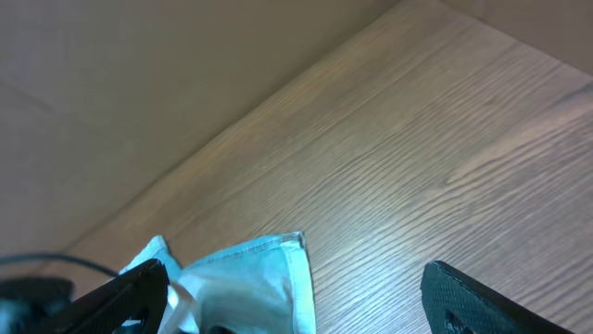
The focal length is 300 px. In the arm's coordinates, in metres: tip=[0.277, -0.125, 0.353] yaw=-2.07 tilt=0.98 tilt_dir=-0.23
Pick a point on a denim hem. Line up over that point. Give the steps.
Denim hem: at (269, 269)
Going straight down, the gripper lands at: (397, 315)
Gap right in the picture ≈ -0.190 m
Gap up in the picture ≈ 0.069 m
Picture right, in the arm's axes = (cos(yaw), sin(yaw)) = (cos(-2.07), sin(-2.07)) = (-0.479, -0.878)
Picture up, in the arm's axes = (-sin(yaw), cos(yaw)) = (0.878, -0.479)
Move = gap right * picture right + gap up * picture up = -0.190 * (-0.479, -0.878) + 0.069 * (0.878, -0.479) = (0.152, 0.134) m
Target = tip + move = (0.277, -0.125) + (0.152, 0.134) = (0.429, 0.009) m
Length of the move = sqrt(0.152^2 + 0.134^2) = 0.203 m
Lined up before the move (within 0.02 m)? 0.203 >= 0.02, so no
